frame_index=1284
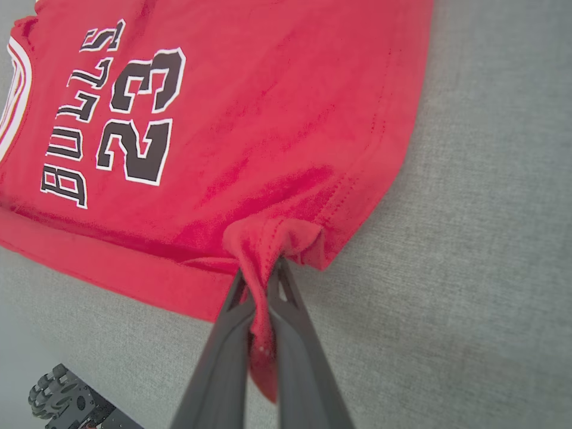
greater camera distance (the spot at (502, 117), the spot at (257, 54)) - the spot at (257, 54)
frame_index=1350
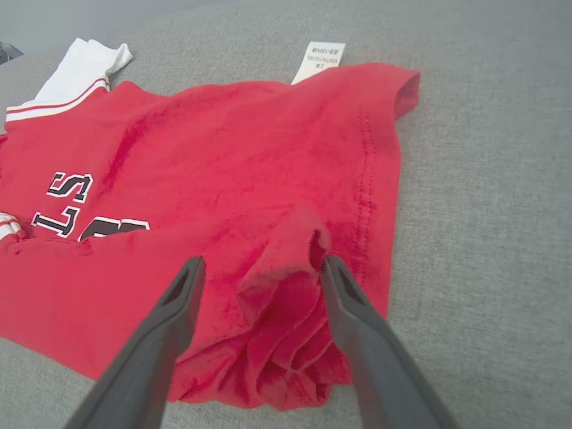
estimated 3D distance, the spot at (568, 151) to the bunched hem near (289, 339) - 15 centimetres
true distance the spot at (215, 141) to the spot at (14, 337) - 21 centimetres
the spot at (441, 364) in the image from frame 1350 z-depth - 12 centimetres
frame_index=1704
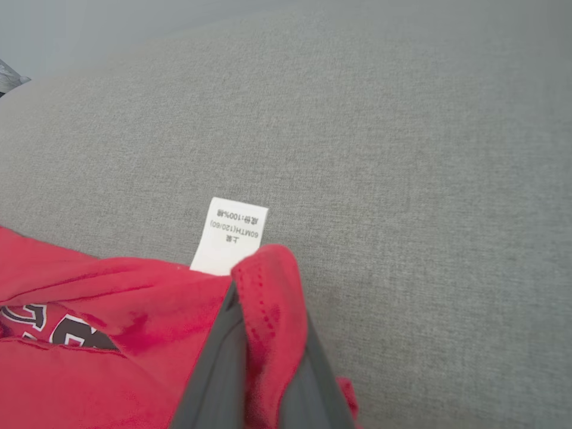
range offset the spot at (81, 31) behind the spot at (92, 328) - 48 centimetres
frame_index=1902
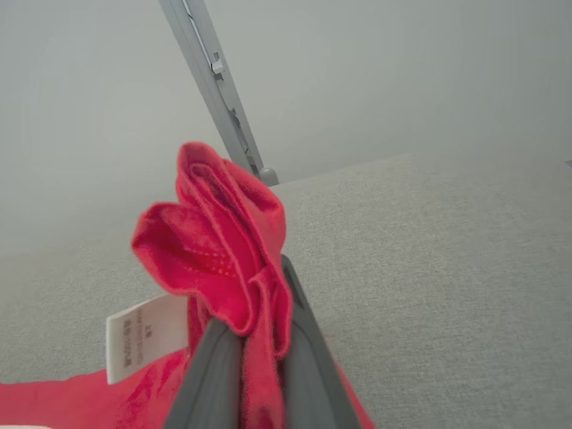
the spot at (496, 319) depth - 20 centimetres
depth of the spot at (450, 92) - 61 centimetres
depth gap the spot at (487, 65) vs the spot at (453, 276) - 34 centimetres
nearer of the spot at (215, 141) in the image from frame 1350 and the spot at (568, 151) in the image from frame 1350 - the spot at (568, 151) in the image from frame 1350
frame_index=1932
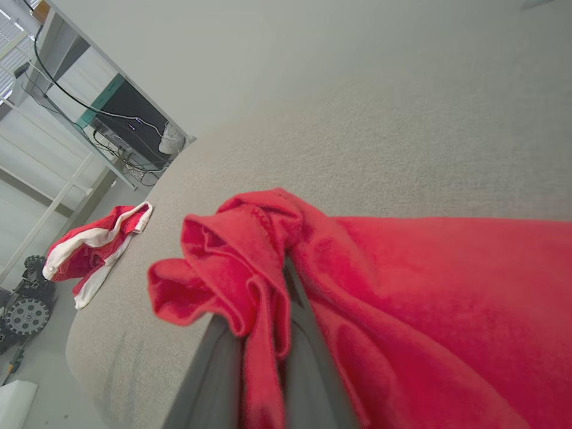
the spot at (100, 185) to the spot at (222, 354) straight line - 247 centimetres
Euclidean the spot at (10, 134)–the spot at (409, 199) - 253 centimetres
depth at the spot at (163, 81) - 84 centimetres
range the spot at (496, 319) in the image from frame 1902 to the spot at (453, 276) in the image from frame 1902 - 4 centimetres
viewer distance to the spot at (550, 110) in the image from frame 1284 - 12 centimetres
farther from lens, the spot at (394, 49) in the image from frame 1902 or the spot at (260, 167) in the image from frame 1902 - the spot at (260, 167) in the image from frame 1902
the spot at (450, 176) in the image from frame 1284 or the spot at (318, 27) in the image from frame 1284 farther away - the spot at (318, 27) in the image from frame 1284
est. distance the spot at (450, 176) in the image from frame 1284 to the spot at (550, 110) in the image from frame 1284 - 4 centimetres
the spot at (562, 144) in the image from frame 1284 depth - 12 centimetres
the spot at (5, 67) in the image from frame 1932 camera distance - 177 centimetres
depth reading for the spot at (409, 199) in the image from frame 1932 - 20 centimetres
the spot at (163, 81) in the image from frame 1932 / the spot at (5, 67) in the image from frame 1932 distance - 183 centimetres
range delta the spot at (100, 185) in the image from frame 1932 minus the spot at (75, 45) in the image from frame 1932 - 112 centimetres
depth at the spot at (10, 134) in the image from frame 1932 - 179 centimetres
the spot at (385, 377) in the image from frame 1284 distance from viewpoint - 13 centimetres
